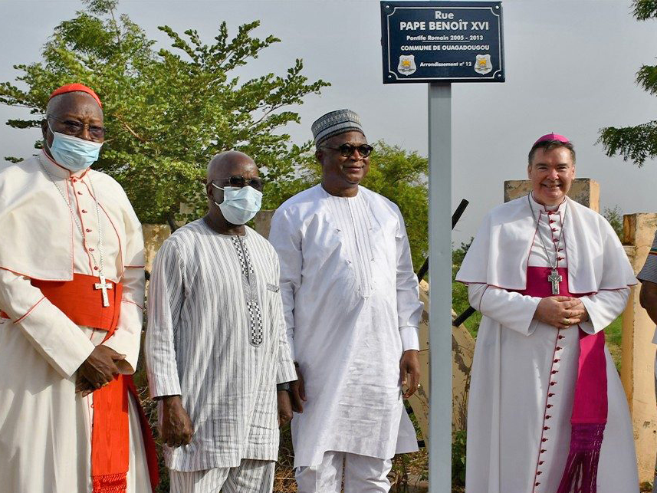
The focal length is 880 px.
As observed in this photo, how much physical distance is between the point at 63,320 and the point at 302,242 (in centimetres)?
124

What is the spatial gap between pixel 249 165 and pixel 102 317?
34.5 inches

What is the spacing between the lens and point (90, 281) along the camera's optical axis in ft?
11.7

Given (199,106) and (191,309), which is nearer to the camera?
(191,309)

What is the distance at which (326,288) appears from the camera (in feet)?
13.6

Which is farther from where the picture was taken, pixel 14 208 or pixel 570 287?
pixel 570 287

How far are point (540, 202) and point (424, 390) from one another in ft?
6.21

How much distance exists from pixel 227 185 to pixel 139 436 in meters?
1.12

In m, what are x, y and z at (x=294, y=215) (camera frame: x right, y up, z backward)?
(-0.16, 0.15, -4.25)

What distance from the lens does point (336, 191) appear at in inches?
170

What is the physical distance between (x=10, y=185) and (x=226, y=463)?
1413 mm

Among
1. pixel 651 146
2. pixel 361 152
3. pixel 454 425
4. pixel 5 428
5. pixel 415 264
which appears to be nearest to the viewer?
pixel 5 428

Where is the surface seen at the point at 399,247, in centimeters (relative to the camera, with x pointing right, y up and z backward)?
(35, 0, -442)

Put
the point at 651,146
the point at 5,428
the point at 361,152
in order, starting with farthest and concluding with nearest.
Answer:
the point at 651,146, the point at 361,152, the point at 5,428

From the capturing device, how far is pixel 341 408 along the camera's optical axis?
13.5 ft

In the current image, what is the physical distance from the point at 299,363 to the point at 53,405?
1176 mm

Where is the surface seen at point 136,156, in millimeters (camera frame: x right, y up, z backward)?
(-1704, 805, -7879)

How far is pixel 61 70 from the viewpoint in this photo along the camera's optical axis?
8.98 metres

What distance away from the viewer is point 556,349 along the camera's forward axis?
14.4 ft

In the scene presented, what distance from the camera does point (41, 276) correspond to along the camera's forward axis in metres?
3.47

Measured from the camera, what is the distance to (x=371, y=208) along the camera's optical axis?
435cm

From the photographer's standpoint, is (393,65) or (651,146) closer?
(393,65)

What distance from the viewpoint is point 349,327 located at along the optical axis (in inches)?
162
